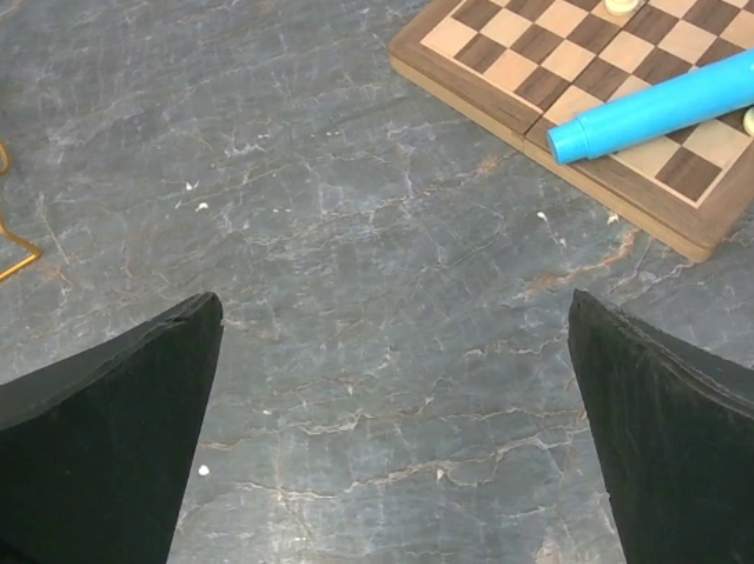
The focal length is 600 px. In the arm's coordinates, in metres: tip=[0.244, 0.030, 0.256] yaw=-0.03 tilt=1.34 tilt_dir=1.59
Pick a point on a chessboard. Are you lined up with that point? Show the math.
Chessboard: pixel (515, 47)
Going straight down, the gripper lands at: (478, 432)
Gap right in the image ~ 0.048 m
Gap up in the image ~ 0.278 m
Image right, in the arm's axes = (cos(yaw), sin(yaw)) = (cos(-0.03), sin(-0.03)) = (1.000, -0.030)
Image up, in the arm's axes = (-sin(yaw), cos(yaw)) = (0.030, 1.000)
Move = gap right * image right + gap up * image up = 0.048 * (1.000, -0.030) + 0.278 * (0.030, 1.000) = (0.056, 0.277) m
New position = tip + move = (0.244, 0.030) + (0.056, 0.277) = (0.300, 0.307) m
Distance to move = sqrt(0.056**2 + 0.277**2) = 0.283 m
Lined up (within 0.02 m)? 0.283 >= 0.02, so no
